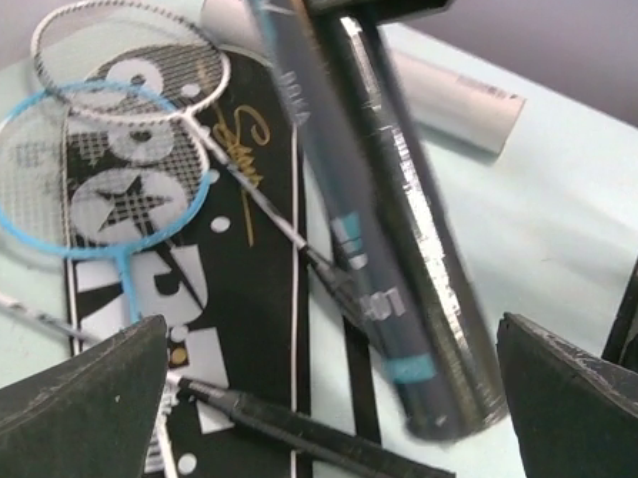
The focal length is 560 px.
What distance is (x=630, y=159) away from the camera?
0.650 metres

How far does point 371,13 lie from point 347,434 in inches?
10.74

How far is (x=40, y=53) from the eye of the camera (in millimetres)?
655

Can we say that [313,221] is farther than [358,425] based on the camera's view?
Yes

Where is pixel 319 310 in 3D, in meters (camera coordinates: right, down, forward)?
(0.000, 0.062, 0.481)

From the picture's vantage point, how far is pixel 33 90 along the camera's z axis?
63.4 centimetres

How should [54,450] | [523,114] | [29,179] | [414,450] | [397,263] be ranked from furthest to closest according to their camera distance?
[523,114], [29,179], [414,450], [397,263], [54,450]

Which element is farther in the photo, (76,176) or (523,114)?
(523,114)

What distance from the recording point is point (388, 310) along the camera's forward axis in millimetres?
296

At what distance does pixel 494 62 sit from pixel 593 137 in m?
0.207

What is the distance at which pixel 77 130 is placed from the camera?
0.574 m

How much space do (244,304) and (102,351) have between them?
0.354m

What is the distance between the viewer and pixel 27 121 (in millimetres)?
574

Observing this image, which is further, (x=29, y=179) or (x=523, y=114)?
(x=523, y=114)

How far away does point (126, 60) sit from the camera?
0.658 metres

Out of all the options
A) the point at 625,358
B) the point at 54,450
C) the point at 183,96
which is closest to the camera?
the point at 54,450

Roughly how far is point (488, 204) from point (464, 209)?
1.12 inches

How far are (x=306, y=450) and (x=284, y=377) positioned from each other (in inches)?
2.62

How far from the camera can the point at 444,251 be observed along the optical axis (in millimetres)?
295

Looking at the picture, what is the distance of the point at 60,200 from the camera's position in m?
0.516

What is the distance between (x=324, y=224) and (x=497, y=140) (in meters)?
0.219

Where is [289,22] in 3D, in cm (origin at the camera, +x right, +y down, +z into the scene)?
(-1.5, -11.2, 29.3)

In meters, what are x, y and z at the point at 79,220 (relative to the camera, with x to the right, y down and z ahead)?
(-0.214, -0.016, 0.506)
